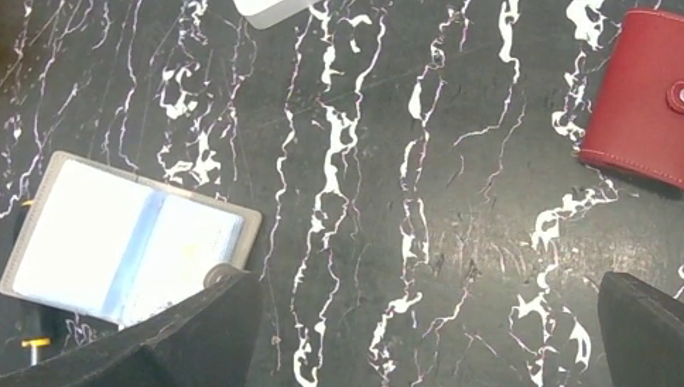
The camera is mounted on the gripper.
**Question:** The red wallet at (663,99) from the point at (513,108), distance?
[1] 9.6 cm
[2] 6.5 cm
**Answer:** 1

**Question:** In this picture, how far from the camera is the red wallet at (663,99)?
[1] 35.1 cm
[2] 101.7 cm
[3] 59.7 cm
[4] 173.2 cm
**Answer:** 1

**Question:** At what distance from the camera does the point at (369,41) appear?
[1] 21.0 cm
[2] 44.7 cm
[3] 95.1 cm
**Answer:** 2

